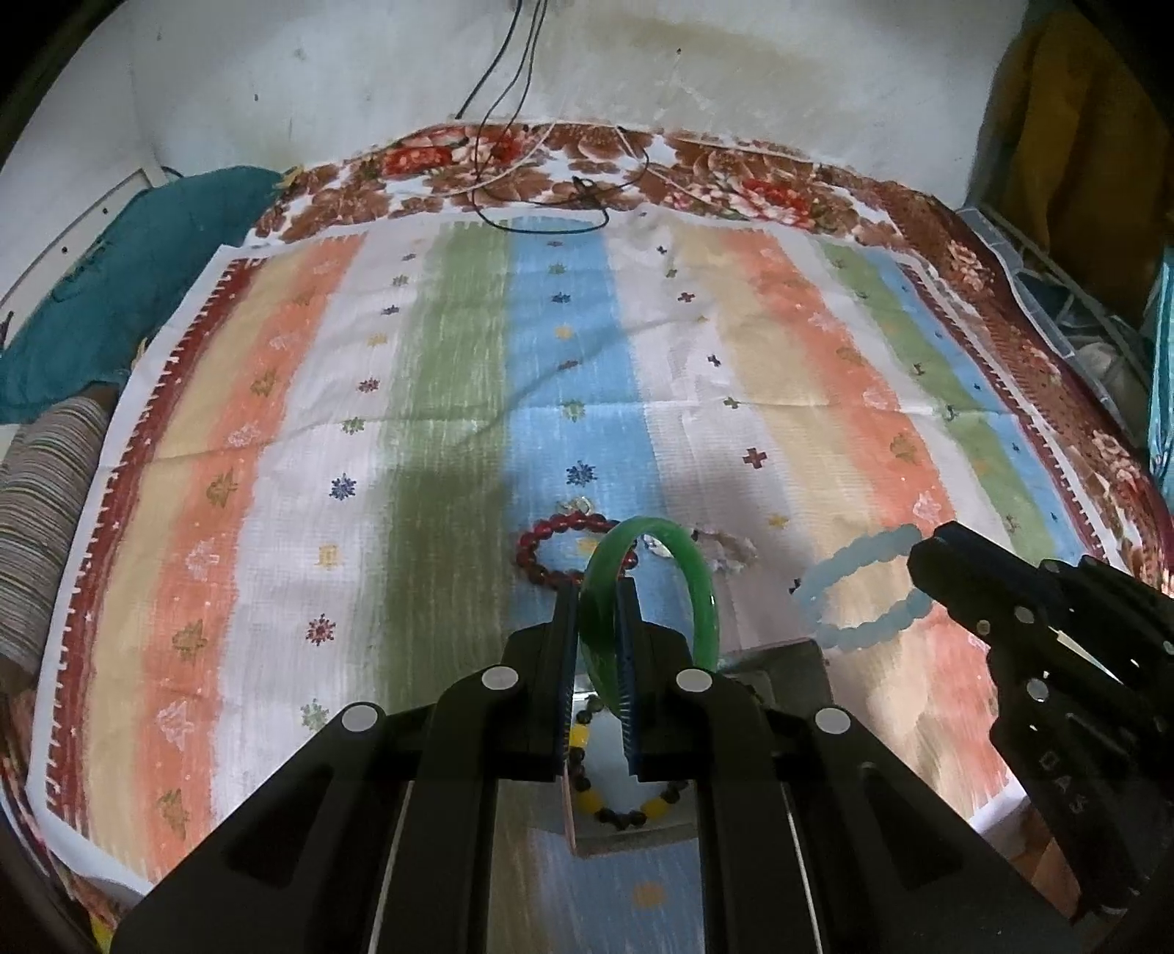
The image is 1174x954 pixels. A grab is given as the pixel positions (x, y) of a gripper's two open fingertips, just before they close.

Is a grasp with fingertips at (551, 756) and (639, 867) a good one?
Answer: Yes

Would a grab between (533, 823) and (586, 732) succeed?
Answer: No

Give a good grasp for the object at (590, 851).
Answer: [[579, 870], [619, 810]]

